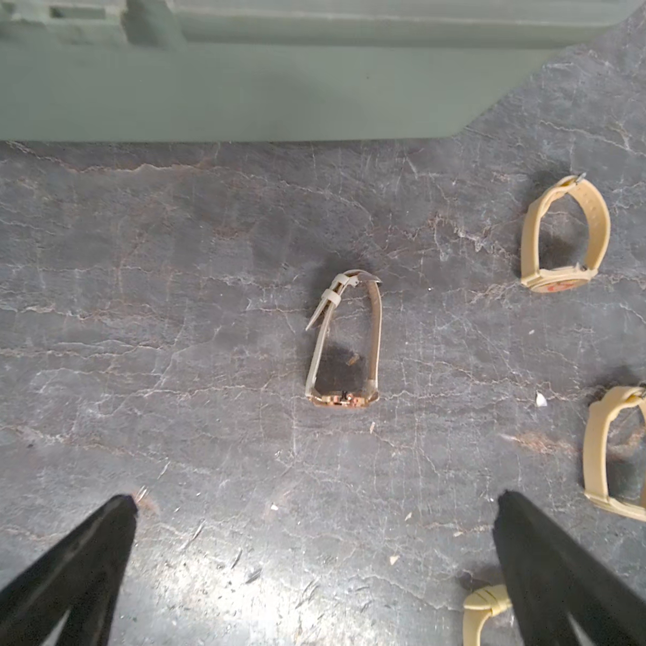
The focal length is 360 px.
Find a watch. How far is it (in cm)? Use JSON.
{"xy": [540, 279], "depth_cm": 21.8}
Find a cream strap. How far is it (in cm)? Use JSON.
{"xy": [622, 398], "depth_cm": 22.6}
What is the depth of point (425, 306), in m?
0.227
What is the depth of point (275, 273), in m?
0.214
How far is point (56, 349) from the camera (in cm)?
19.5
